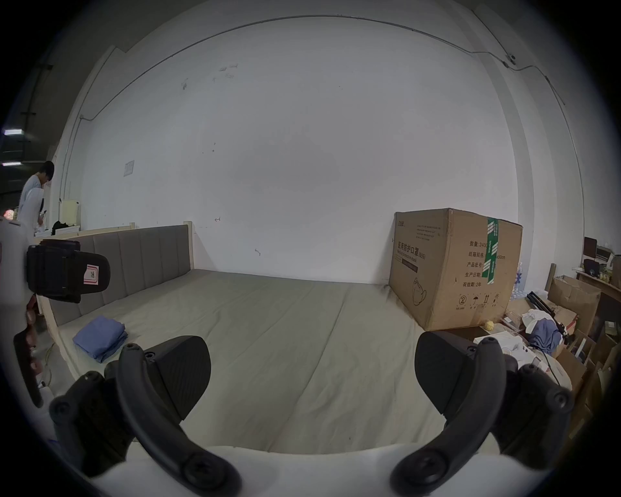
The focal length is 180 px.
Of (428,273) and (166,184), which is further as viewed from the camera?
(166,184)

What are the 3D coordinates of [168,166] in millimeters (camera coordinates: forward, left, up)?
(1221, 1261, 734)

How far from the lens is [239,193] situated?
3.984 ft

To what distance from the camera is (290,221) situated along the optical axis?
1.22 m

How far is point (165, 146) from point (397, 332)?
2208mm

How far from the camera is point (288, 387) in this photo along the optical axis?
371 millimetres

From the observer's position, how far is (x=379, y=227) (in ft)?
3.84

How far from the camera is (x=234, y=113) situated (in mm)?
1118

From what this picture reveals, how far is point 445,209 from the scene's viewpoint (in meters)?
0.56

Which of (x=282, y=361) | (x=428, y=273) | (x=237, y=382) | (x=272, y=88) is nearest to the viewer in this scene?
(x=237, y=382)

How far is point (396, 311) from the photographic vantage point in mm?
795

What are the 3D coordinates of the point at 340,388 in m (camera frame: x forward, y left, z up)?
(0.373, -0.075, -0.349)

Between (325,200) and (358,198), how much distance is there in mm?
221

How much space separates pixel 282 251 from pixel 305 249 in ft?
0.51

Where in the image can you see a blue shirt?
[101, 336]

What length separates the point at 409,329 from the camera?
2.063ft

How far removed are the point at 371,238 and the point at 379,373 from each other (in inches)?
35.55

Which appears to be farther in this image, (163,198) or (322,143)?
(163,198)
